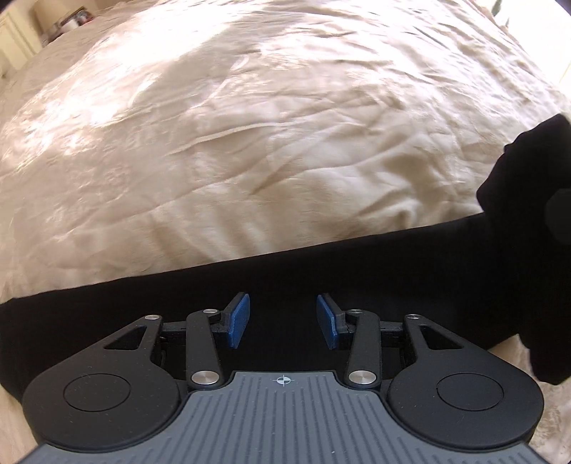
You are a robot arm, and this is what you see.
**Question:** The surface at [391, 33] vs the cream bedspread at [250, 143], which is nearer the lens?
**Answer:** The cream bedspread at [250, 143].

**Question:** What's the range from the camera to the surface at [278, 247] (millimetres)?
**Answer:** Approximately 211 millimetres.

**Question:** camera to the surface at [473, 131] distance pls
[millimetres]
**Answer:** Approximately 237 millimetres.

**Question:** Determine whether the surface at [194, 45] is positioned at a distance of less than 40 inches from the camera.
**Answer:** Yes.

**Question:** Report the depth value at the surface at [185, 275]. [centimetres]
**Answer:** Approximately 20.3 centimetres.

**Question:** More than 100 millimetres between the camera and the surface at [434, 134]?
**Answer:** Yes.

